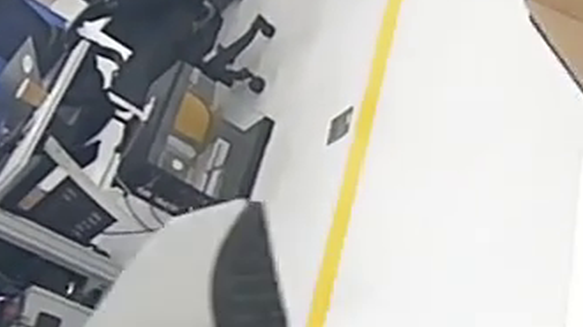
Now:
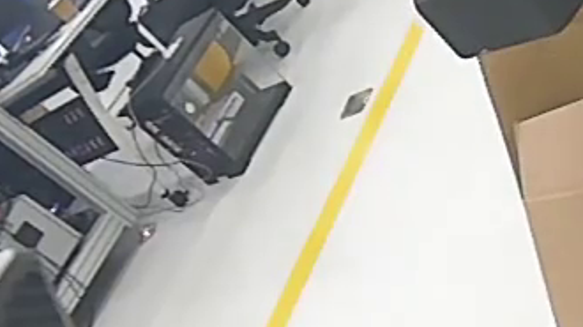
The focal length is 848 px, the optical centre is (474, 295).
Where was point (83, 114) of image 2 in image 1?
[76, 192]
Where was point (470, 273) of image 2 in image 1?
[486, 279]
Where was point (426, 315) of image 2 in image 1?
out of view
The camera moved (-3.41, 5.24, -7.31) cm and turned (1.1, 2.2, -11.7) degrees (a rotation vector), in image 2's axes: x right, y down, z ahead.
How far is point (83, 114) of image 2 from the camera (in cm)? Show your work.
Same point in image 1: (76, 192)
Lens distortion: too large to triangulate
Estimated depth ≈ 319.9 cm
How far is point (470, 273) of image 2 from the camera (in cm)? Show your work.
Same point in image 1: (486, 279)
Lens distortion: small
With the camera's turn undone = (486, 279) rotated by (-1.1, -2.2, 11.7) degrees = (455, 295)
Shift in y = 295 − 273 = 22 px
Pixels from centre = 295 − 295 = 0 px
Depth = (focal length × move down − pixels from centre × move ahead) ÷ shift = (848 × 5.24 − 0 × (-7.31)) ÷ 22 = (4443.52 − 0) ÷ 22 = 4443.52 ÷ 22 = 202.0 cm
